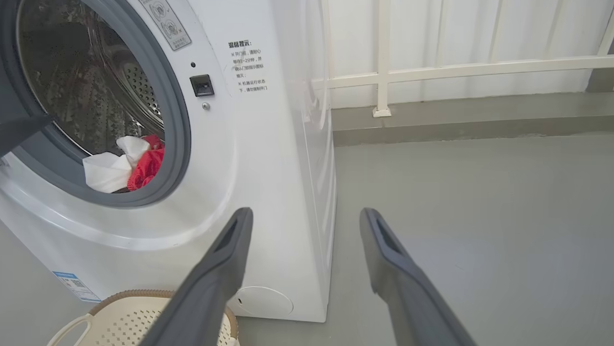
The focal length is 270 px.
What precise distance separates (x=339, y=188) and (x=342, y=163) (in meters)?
0.144

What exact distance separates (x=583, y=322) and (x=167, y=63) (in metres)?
0.716

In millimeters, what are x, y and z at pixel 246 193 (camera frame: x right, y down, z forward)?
(-73, 24, 322)

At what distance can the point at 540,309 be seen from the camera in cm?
46.3

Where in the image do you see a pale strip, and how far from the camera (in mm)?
(156, 9), 238 mm

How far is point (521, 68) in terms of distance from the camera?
2.979 ft

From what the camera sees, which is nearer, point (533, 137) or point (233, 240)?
point (233, 240)

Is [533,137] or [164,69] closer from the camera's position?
[164,69]

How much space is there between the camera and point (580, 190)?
2.234 ft

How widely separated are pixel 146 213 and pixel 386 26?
2.725 ft

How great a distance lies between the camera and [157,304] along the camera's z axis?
1.436 ft

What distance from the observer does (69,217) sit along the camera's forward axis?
0.426 m

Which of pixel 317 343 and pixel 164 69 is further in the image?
pixel 317 343

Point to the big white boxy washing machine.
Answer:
(253,156)

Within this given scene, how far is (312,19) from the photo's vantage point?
1.259 ft

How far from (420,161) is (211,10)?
0.811m

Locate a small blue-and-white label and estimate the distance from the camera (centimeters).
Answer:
[71,283], 52.5 centimeters

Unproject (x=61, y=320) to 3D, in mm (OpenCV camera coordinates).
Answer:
(-543, 327, 557)

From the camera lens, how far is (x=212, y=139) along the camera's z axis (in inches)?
12.17

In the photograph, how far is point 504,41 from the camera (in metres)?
0.907
